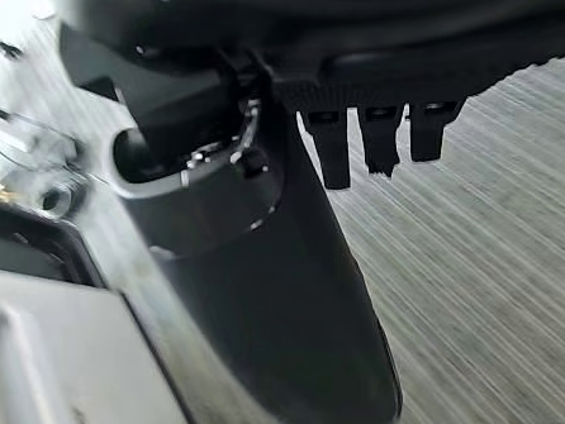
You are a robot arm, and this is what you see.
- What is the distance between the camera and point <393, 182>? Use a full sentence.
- The depth of point <393, 182> is 73.1 cm.
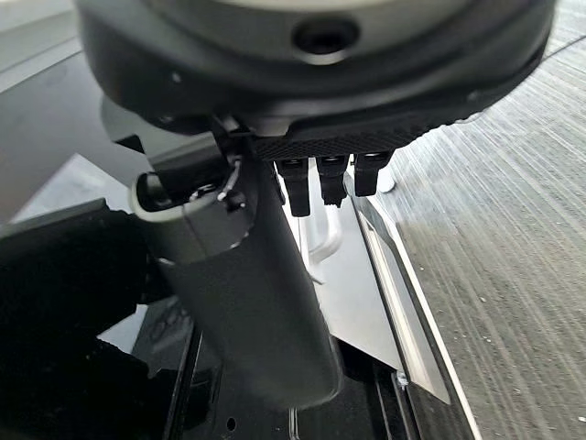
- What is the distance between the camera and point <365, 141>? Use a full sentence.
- The depth of point <365, 141> is 7.1 cm.
